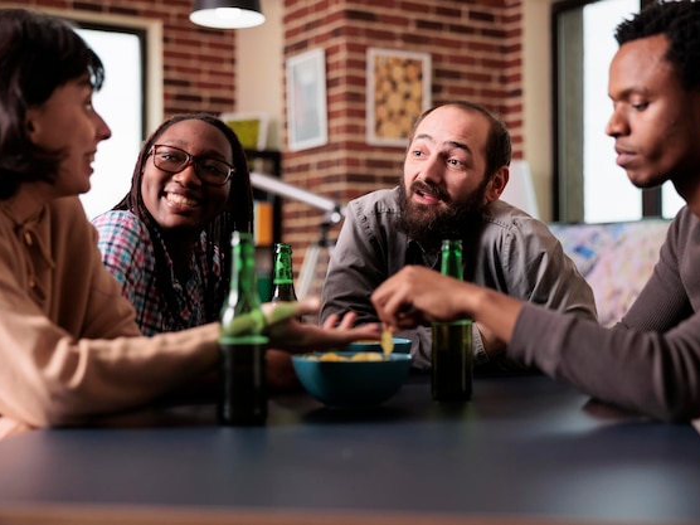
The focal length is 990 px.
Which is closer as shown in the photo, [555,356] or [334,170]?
[555,356]

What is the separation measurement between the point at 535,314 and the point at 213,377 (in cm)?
48

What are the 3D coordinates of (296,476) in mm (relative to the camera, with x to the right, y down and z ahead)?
(-47, 189, 872)

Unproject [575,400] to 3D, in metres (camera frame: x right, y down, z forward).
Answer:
(0.32, 0.19, 1.38)

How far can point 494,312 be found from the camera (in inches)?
47.9

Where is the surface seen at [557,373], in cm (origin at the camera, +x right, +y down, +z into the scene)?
(25, 13, 117)

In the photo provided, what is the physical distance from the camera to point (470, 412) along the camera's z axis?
126cm

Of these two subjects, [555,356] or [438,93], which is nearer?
[555,356]

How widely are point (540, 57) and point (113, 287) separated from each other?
4.59 meters

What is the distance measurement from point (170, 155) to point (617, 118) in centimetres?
97

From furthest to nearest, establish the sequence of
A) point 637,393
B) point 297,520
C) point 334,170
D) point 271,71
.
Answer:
point 271,71 → point 334,170 → point 637,393 → point 297,520

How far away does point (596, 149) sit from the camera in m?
5.45

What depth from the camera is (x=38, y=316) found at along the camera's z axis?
1.14m

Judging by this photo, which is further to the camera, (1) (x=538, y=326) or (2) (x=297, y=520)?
(1) (x=538, y=326)

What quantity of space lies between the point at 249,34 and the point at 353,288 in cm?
466

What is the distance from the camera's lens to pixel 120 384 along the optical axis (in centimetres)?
113

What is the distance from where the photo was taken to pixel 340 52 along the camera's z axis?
527 centimetres

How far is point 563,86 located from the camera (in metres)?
5.68

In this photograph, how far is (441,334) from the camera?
4.57ft

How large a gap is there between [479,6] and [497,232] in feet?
12.3

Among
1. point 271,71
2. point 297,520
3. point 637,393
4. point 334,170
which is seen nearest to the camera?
point 297,520

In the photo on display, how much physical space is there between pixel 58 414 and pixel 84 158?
1.35 ft

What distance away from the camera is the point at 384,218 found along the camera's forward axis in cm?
229
